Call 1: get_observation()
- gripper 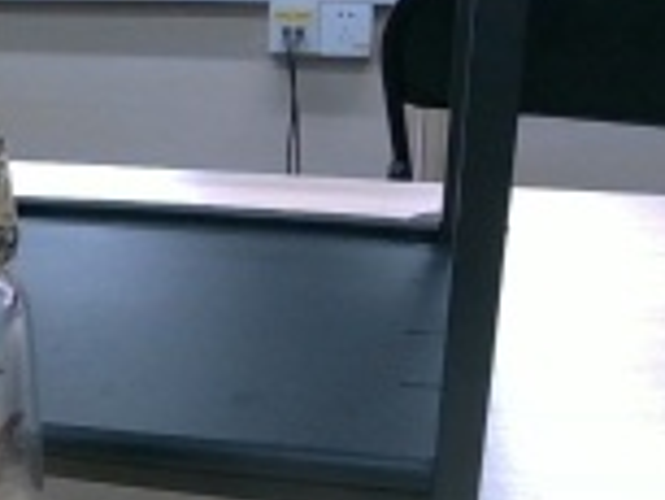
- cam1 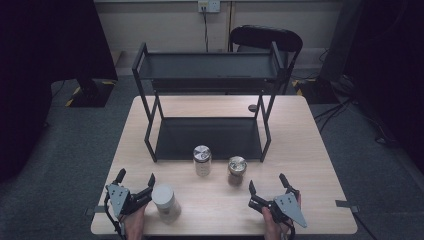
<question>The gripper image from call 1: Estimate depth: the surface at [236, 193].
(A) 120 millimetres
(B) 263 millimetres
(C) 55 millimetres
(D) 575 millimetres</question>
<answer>D</answer>
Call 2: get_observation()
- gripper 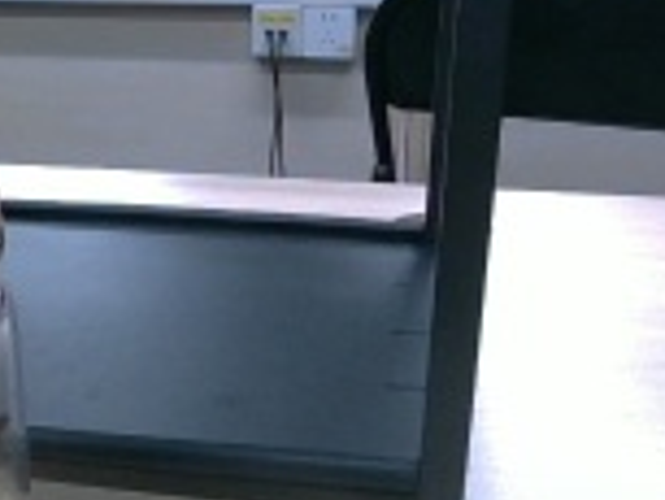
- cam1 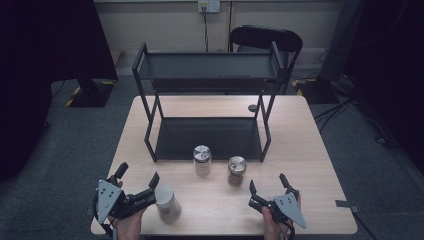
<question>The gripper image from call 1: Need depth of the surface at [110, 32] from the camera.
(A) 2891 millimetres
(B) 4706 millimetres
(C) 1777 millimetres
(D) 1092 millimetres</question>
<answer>C</answer>
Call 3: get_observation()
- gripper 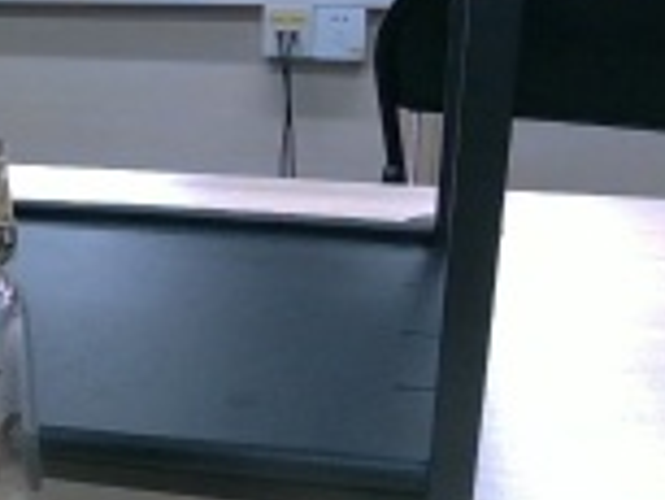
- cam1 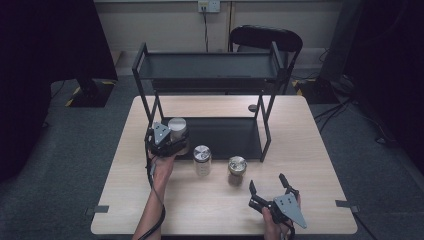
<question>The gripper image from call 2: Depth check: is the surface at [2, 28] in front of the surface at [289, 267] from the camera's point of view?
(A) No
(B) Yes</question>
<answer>A</answer>
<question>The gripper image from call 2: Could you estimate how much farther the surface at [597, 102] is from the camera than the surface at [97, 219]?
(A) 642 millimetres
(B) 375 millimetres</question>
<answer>A</answer>
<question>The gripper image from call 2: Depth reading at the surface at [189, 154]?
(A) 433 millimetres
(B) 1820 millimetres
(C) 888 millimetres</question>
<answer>B</answer>
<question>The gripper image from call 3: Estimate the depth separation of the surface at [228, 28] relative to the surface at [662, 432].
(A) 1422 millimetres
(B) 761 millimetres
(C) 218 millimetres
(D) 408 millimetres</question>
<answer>A</answer>
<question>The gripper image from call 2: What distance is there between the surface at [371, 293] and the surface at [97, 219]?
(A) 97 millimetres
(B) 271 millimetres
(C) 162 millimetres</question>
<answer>C</answer>
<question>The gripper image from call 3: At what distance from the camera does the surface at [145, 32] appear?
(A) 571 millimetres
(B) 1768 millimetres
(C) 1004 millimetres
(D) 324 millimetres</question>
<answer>B</answer>
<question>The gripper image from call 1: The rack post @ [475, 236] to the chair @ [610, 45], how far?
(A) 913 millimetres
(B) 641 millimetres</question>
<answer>A</answer>
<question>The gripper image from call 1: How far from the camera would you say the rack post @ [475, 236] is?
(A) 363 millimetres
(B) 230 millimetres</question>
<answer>B</answer>
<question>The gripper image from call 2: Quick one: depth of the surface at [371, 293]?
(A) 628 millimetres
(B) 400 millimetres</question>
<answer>B</answer>
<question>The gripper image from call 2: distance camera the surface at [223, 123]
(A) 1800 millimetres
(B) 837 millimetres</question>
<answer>A</answer>
